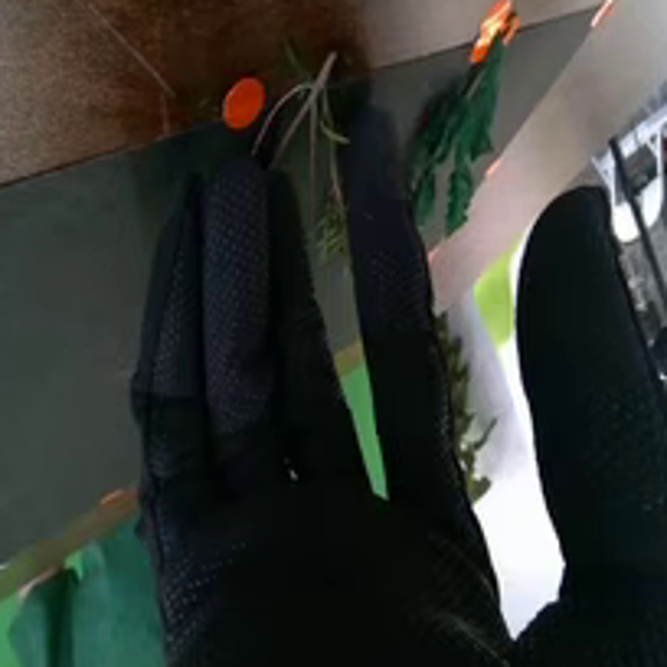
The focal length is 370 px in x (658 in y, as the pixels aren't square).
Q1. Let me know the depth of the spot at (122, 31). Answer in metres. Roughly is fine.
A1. 0.08 metres

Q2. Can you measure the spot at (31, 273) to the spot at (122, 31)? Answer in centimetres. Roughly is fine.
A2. 7 centimetres

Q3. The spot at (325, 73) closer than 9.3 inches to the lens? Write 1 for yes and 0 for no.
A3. 1

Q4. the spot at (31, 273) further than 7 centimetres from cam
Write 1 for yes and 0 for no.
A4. 1

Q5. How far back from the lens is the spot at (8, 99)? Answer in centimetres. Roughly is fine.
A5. 8 centimetres

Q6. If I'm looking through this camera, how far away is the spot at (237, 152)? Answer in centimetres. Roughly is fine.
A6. 12 centimetres

